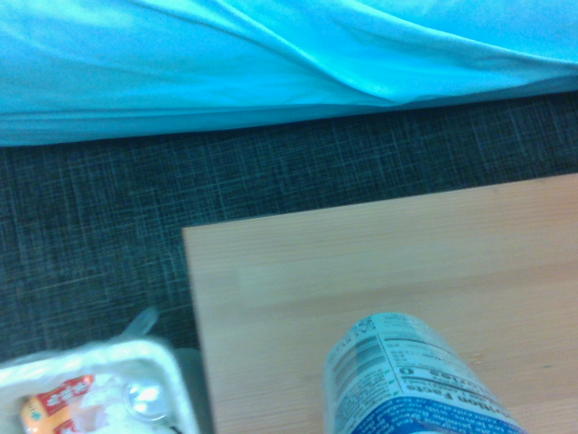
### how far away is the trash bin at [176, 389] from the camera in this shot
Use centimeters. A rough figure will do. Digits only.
43

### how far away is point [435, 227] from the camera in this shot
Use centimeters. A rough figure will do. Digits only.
41

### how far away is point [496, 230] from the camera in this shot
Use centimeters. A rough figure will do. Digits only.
41

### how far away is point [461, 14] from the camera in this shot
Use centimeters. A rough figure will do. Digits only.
46

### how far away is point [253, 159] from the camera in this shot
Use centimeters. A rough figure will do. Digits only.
75

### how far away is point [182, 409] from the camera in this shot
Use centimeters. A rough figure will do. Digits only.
42

